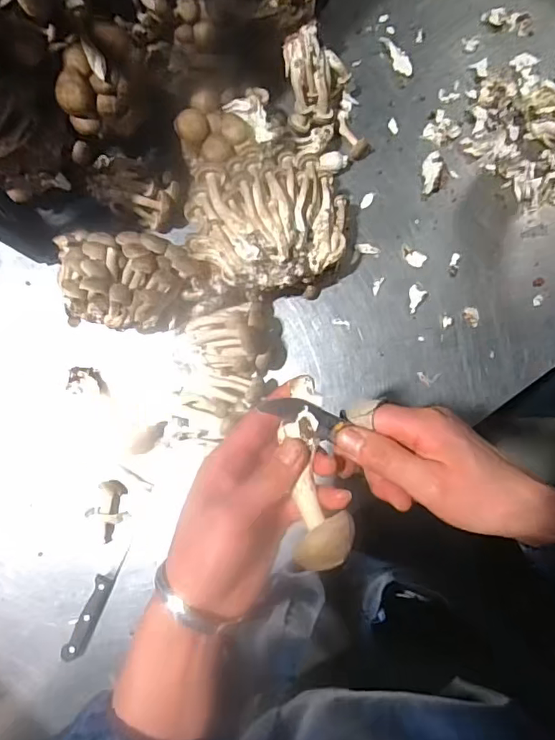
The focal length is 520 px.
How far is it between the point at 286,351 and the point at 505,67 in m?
0.450

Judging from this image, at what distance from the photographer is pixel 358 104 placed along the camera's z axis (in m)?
0.653

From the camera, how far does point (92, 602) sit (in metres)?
0.589

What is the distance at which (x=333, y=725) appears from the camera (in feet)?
0.866

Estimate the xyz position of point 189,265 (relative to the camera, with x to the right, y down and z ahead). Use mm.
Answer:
(-93, -111, 552)

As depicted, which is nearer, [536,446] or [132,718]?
[132,718]

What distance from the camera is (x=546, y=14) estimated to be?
0.668 m

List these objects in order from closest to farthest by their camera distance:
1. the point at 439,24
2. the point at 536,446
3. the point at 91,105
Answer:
the point at 91,105 < the point at 439,24 < the point at 536,446

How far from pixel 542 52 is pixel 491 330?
1.181ft

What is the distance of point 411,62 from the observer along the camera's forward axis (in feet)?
2.165

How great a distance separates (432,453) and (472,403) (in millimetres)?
336

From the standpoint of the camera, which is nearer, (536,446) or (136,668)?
(136,668)

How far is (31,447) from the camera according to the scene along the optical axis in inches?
24.10

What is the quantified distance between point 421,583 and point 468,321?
303 millimetres

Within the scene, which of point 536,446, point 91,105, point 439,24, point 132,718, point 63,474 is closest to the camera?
point 132,718

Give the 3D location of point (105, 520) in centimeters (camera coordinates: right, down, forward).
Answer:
(-19.4, 16.9, 58.8)

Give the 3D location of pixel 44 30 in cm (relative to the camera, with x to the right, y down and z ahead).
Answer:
(-23.2, -33.8, 52.1)

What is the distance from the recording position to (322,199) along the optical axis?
573 millimetres

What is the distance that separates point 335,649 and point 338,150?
1.791 feet

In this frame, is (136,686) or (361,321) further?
(361,321)

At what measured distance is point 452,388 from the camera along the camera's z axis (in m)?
0.612

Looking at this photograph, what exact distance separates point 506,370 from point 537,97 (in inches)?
12.68

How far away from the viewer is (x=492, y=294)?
62.8cm
